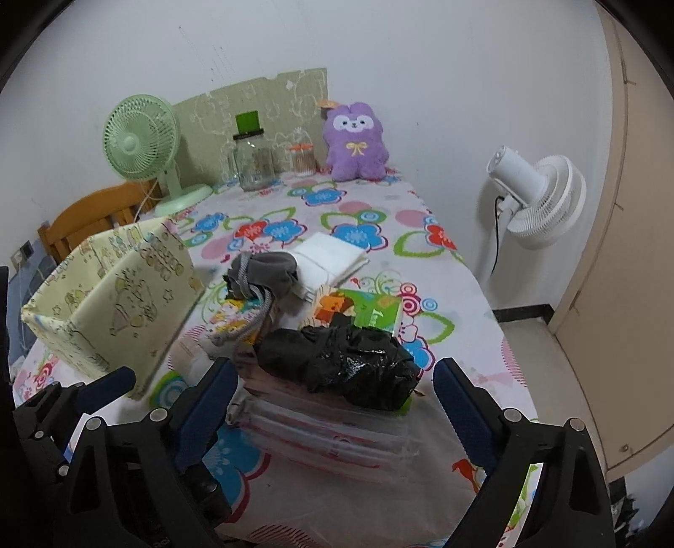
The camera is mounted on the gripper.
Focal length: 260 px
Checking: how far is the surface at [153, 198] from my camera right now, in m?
0.629 m
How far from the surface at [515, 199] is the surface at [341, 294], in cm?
59.9 cm
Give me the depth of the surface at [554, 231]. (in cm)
42.1 cm
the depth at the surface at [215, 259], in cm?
32.8 cm
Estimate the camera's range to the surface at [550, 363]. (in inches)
33.5 in
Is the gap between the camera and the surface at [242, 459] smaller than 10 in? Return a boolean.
true
